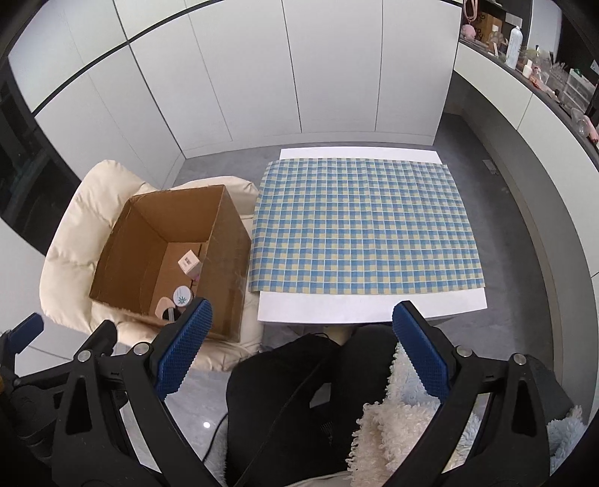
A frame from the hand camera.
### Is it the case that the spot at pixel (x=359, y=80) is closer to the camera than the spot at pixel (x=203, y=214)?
no

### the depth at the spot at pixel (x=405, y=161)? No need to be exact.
663mm

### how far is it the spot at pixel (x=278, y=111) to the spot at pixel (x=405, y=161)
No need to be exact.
900mm

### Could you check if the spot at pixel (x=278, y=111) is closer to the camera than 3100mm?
yes

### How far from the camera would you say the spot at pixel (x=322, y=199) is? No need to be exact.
614mm

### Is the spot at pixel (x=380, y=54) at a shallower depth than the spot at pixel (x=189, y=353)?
no

